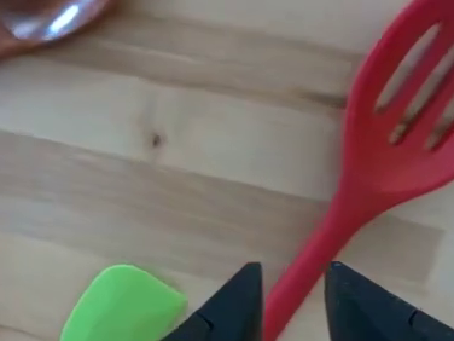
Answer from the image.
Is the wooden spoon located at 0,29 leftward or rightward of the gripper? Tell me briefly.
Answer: Hmm, left.
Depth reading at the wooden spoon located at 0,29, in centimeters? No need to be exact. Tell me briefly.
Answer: Maybe 15cm.
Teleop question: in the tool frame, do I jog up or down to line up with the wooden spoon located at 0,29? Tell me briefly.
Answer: It's up.
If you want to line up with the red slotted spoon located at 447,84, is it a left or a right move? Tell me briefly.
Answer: I'd say right.
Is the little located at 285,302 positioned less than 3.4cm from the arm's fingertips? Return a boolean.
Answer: false
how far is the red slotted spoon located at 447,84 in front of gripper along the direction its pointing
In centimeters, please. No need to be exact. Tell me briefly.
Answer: Approximately 6cm.
